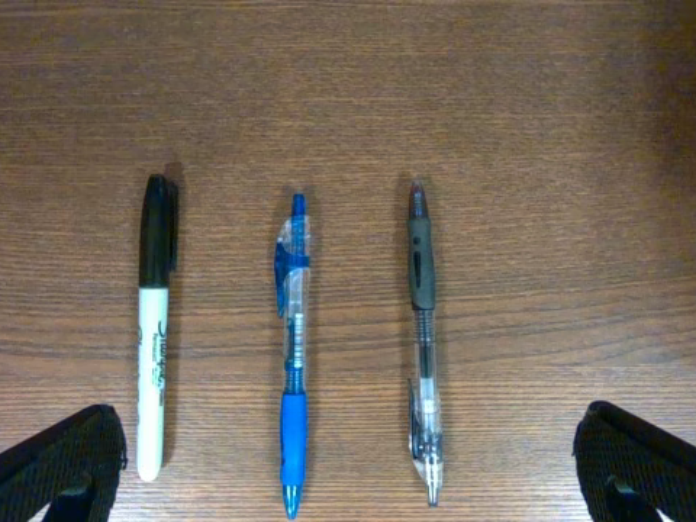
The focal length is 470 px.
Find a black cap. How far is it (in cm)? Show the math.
Position in the image: (160, 203)
Endpoints: (157, 286), (160, 176)
Span in pixels = sqrt((160 - 157)**2 + (286 - 176)**2) = 110 px
Physical span ~ 4.9 cm
Depth = focal length * physical span / span in pixels = 470 * 4.9 / 110 = 20.9 cm
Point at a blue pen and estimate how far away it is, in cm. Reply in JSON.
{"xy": [292, 248], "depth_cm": 20.9}
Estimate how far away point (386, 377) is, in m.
0.216
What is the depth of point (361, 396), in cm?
21.5
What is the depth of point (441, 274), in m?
0.216
